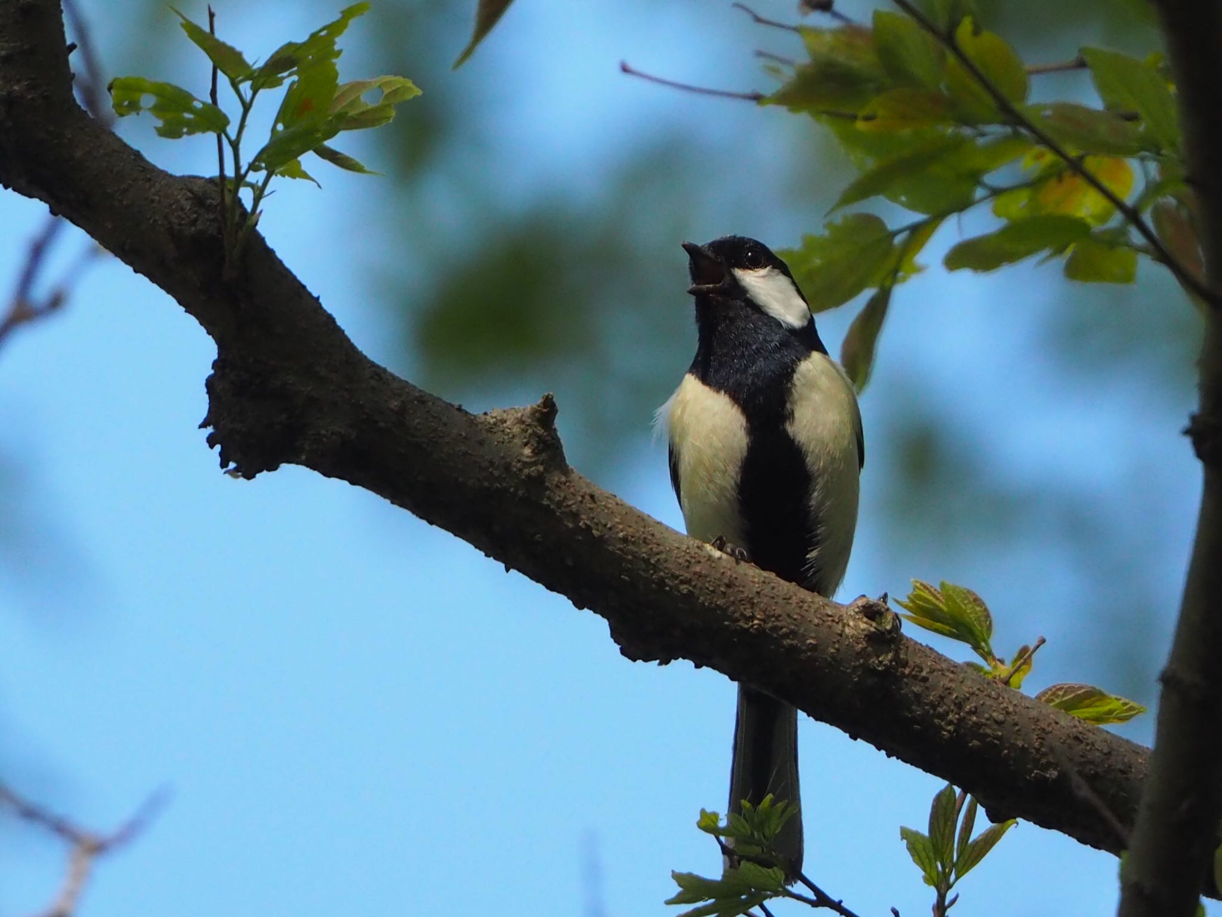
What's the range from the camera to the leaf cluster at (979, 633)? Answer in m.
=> ~0.397 m
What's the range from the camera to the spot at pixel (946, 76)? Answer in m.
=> ~0.296 m
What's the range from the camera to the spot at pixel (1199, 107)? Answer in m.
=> ~0.274 m
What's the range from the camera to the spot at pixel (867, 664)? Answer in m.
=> ~0.392 m
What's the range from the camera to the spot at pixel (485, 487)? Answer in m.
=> ~0.377 m
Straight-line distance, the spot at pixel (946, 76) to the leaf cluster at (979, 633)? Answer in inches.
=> ~5.5 in
